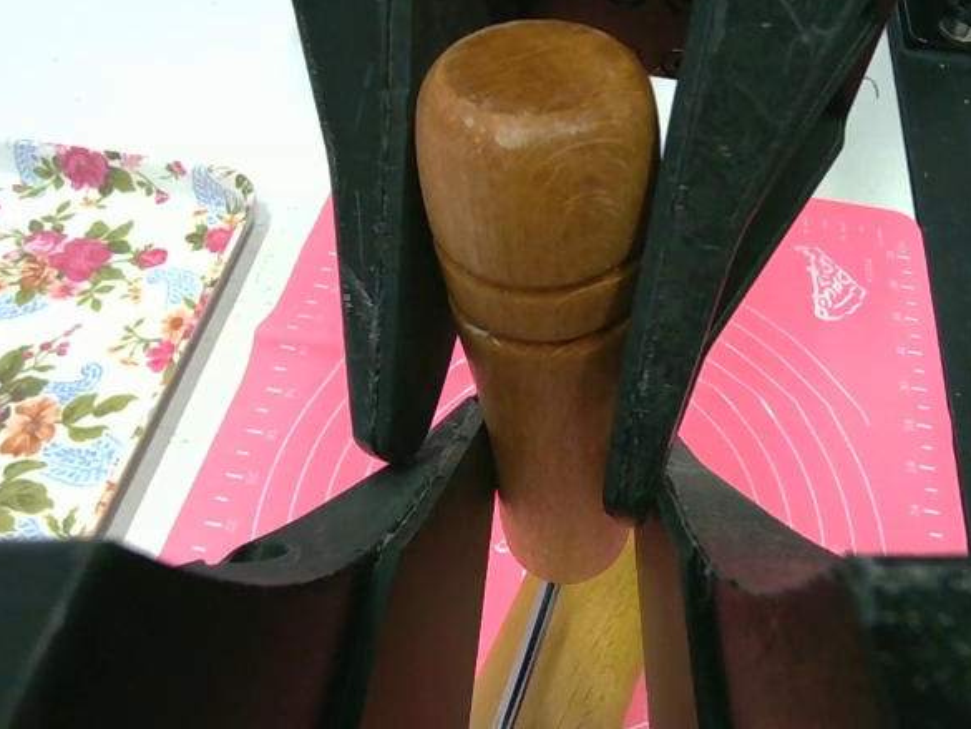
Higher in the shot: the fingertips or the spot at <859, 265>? the spot at <859, 265>
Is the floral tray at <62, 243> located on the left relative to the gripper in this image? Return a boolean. true
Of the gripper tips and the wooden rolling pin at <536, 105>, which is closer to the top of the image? the wooden rolling pin at <536, 105>
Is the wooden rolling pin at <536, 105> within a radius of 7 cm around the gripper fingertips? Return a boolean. false
